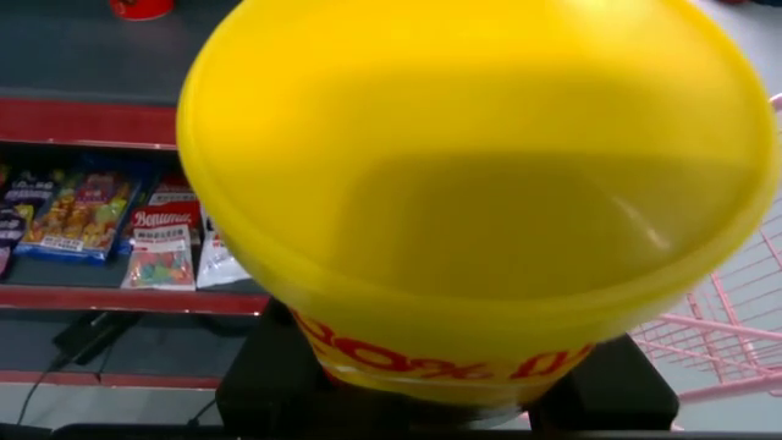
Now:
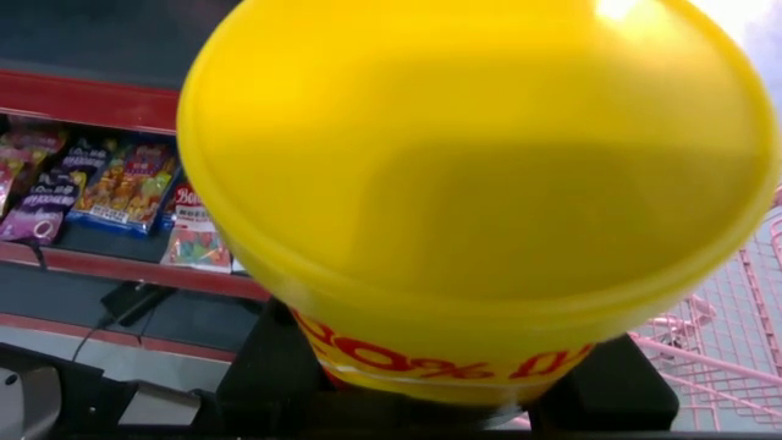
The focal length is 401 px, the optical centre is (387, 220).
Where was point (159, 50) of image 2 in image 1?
[117, 71]
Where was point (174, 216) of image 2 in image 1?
[132, 240]
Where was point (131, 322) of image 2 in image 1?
[88, 359]
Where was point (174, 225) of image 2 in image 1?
[133, 249]
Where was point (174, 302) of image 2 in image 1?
[133, 334]
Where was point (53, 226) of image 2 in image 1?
[0, 262]
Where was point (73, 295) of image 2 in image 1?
[20, 339]
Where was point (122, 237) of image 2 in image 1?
[77, 266]
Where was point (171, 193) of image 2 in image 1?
[128, 218]
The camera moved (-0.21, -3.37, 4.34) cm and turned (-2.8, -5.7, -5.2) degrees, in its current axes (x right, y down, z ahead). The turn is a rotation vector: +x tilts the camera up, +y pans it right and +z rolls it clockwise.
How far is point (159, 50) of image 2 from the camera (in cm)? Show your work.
Match in image 1: (117, 71)
Lens distortion: small
Without the rotation = (117, 71) rotated by (2.8, 5.7, 5.2) degrees = (181, 36)
Disparity in x = 181 - 159 = 22 px
Pixels from centre = 181 - 387 = -206 px
Depth = (focal length · move right - pixels from centre · move ahead) / disparity = (401 · (-0.21) - (-206) · 4.34) / 22 = (-84.21 - (-894.04)) / 22 = 809.83 / 22 = 36.8 cm
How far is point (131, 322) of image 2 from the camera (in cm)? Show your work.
Match in image 1: (88, 359)
Lens distortion: small
Without the rotation = (88, 359) rotated by (2.8, 5.7, 5.2) degrees = (140, 306)
Disparity in y = 306 - 322 = -16 px
Pixels from centre = 306 - 220 = 86 px
Depth = (focal length · move down - pixels from centre · move ahead) / disparity = (401 · (-3.37) - 86 · 4.34) / (-16) = (-1351.37 - 373.24) / (-16) = -1724.61 / (-16) = 107.8 cm
